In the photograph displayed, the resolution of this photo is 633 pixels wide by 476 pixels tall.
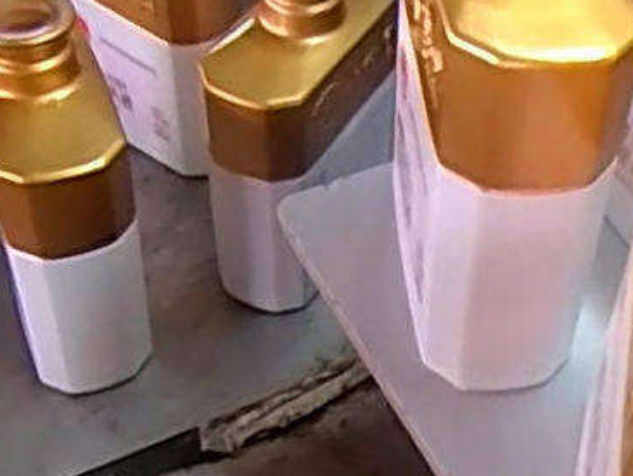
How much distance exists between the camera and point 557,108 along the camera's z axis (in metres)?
0.259

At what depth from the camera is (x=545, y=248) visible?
29.7cm

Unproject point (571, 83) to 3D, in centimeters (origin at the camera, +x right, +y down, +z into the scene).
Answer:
(6.3, -3.8, 25.4)

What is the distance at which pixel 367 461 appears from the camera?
0.466 metres

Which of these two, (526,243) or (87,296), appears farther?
(87,296)

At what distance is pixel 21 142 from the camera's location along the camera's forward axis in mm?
415

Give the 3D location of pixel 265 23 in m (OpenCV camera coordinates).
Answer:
(-0.021, -0.092, 0.453)

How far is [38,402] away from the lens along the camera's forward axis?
19.42 inches

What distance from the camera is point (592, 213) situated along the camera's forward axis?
29.2 centimetres

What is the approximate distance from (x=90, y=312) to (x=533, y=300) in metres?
0.222

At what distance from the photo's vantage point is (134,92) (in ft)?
1.895

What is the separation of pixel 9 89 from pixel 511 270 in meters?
0.226

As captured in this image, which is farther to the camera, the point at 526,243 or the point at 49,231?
the point at 49,231

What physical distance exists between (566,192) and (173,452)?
0.255 meters

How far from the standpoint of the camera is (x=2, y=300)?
0.534 m

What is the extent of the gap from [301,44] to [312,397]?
0.530 ft

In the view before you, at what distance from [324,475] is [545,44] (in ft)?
0.866

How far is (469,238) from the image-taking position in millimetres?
294

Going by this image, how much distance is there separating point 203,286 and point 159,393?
6.7 cm

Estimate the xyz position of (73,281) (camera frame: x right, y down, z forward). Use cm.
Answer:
(-9.9, 1.8, 44.7)
